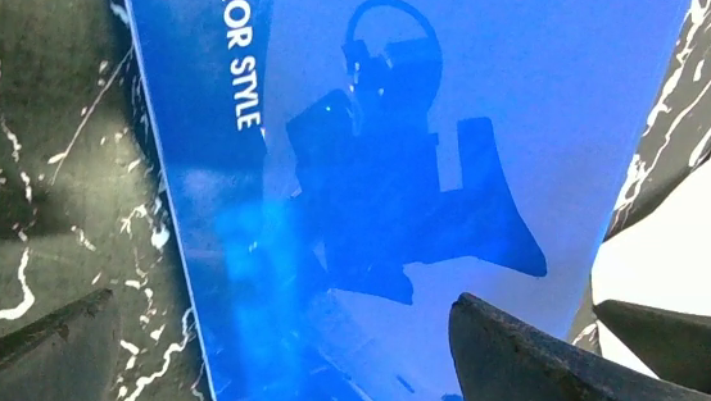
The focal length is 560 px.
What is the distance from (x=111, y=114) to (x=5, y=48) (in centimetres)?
3.0

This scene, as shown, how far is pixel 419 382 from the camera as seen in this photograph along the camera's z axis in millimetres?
299

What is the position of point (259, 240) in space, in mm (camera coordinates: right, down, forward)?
(-33, 14, 189)

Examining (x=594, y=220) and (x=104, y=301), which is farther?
(x=594, y=220)

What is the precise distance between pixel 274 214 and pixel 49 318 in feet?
0.294

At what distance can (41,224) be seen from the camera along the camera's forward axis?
0.487 ft

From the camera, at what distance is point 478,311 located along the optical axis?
0.426 ft

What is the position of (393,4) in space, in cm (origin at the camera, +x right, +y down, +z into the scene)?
(1.1, -5.9, 17.4)

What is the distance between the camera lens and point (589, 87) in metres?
0.254

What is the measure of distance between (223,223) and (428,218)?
9.5 centimetres

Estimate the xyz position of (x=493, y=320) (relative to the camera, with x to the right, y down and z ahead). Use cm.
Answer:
(2.9, 2.6, 12.1)

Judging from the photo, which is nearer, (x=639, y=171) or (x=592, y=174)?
(x=592, y=174)

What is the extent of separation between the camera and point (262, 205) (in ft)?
0.600

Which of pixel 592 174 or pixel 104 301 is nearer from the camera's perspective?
pixel 104 301

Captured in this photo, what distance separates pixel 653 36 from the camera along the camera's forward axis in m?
0.260

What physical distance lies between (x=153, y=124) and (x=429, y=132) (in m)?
0.104

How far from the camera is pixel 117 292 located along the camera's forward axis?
0.174 metres

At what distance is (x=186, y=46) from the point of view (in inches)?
5.62

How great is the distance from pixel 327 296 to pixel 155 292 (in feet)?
0.231

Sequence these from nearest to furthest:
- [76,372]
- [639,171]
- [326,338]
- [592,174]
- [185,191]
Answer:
[76,372], [185,191], [326,338], [592,174], [639,171]

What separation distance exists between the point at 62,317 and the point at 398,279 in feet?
0.523

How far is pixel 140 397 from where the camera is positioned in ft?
0.668

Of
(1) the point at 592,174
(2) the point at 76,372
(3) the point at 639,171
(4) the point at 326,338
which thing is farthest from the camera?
(3) the point at 639,171
